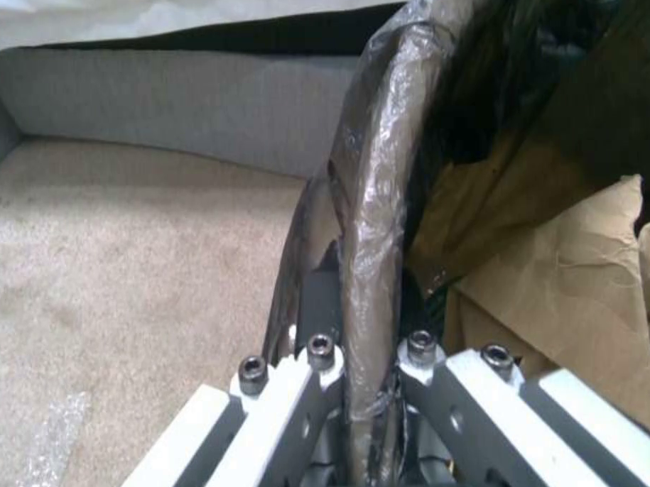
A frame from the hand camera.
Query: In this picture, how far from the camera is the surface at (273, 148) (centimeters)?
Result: I'd estimate 60.3 cm.
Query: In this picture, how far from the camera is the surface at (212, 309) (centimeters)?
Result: I'd estimate 50.6 cm.
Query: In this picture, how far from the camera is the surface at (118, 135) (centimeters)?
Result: I'd estimate 71.8 cm.
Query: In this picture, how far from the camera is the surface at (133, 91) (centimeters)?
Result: I'd estimate 65.0 cm.
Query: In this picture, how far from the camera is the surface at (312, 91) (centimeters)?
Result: I'd estimate 51.4 cm.
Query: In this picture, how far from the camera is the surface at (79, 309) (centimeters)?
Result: I'd estimate 50.0 cm.
